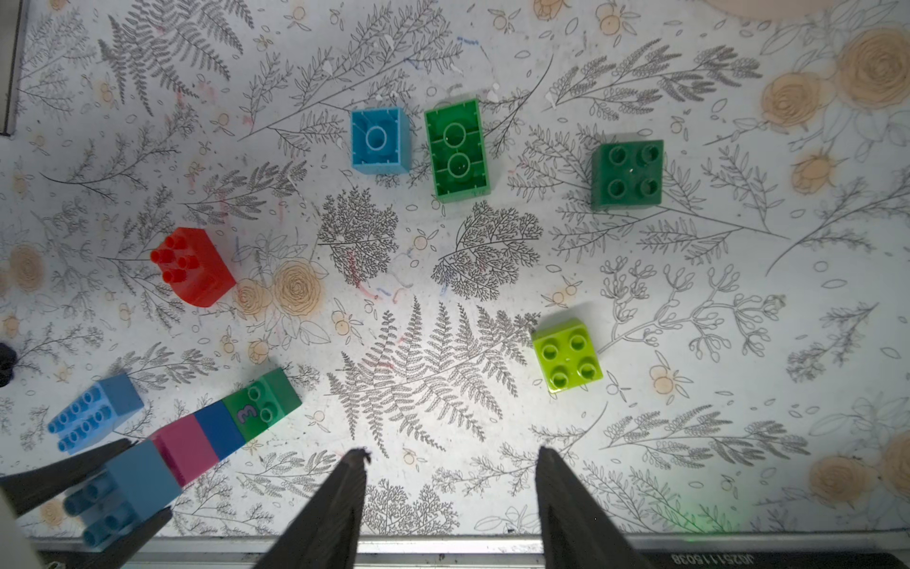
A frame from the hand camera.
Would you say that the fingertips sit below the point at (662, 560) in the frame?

no

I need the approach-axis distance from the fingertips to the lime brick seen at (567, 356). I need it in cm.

8.6

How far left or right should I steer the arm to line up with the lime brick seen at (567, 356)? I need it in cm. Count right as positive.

6.7

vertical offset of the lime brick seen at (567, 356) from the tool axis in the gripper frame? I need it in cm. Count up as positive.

-3.0

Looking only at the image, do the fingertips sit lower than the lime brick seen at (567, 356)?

yes

